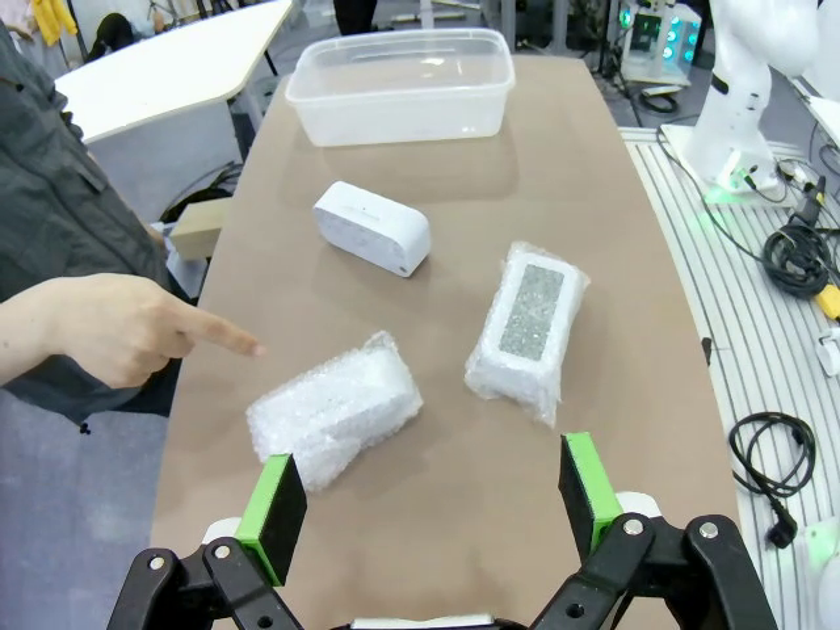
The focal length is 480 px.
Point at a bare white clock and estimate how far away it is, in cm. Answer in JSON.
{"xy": [374, 227], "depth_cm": 50.2}
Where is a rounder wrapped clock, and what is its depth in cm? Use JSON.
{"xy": [335, 408], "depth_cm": 38.7}
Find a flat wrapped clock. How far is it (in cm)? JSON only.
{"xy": [528, 324], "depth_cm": 44.1}
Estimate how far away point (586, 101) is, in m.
0.728
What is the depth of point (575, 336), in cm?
49.6
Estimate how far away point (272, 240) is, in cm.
60.2
